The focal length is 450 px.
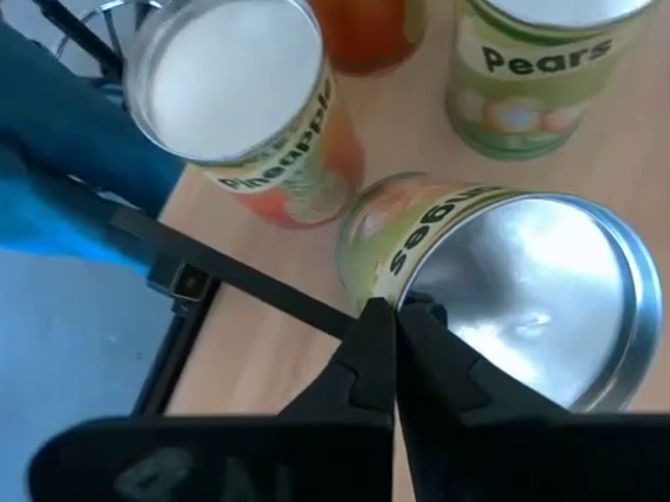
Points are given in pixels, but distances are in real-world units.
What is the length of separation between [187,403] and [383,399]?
364mm

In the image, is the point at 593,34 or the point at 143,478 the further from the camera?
the point at 593,34

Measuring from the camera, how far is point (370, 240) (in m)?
0.14

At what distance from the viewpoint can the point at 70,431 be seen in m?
0.04

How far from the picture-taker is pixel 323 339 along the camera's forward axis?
370 mm

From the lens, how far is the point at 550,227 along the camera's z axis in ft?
0.40

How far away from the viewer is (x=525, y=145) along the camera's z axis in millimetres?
202

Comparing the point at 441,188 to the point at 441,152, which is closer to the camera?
the point at 441,188

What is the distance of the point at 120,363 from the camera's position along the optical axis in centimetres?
127.5

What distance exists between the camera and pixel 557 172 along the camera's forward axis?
0.21 meters

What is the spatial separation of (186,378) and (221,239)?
200 mm

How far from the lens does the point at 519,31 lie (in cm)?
13.3

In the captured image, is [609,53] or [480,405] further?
[609,53]

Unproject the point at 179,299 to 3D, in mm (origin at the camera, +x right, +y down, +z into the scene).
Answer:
(-123, 38, 361)

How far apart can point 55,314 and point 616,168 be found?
58.09 inches

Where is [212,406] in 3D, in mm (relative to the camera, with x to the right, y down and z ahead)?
(-101, 129, 378)

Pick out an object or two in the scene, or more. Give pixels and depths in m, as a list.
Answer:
- tilted green can [517, 301]: 0.129 m

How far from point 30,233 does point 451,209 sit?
78.4 centimetres
